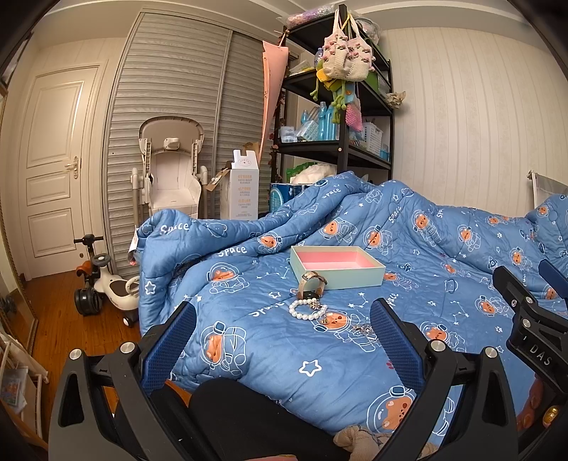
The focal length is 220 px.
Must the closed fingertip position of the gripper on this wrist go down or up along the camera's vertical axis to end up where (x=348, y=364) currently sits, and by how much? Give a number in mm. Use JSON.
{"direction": "down", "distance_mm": 126}

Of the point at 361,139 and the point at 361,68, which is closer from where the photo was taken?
the point at 361,68

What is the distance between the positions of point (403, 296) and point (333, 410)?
323mm

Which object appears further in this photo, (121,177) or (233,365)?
(121,177)

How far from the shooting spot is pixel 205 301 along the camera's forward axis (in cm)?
36.6

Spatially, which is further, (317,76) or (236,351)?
(317,76)

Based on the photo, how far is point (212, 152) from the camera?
1589mm

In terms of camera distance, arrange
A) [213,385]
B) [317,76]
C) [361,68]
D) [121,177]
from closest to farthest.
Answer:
[213,385], [361,68], [317,76], [121,177]

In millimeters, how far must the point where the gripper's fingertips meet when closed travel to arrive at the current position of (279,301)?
276

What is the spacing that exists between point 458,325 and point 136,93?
6.381 ft

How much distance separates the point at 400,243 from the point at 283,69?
114.2 cm

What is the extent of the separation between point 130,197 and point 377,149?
1727 millimetres

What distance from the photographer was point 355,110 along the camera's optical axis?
878mm

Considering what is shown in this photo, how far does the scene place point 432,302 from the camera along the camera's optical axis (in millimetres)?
389

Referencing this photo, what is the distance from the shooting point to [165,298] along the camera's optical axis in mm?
406

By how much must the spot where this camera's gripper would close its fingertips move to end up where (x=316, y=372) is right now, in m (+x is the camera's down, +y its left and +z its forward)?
(0.128, -0.040, 0.096)

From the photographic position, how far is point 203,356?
299 mm

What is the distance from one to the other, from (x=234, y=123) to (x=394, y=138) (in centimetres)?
133.2

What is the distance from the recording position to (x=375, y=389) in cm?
19.5

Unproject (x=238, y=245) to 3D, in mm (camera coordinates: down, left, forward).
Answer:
(18, 116, 555)

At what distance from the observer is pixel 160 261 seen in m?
0.40

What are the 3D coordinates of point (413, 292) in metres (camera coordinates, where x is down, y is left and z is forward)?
(0.127, -0.304, 0.436)

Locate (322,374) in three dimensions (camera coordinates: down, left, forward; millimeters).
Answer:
(164, -46, 223)

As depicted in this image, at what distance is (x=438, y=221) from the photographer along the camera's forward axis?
639 mm

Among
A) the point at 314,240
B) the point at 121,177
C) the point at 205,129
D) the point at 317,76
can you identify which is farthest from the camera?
the point at 205,129

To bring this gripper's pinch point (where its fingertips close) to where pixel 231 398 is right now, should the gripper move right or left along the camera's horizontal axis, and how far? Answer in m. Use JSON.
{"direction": "left", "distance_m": 0.067}

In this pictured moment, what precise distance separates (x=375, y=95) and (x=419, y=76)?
1.979ft
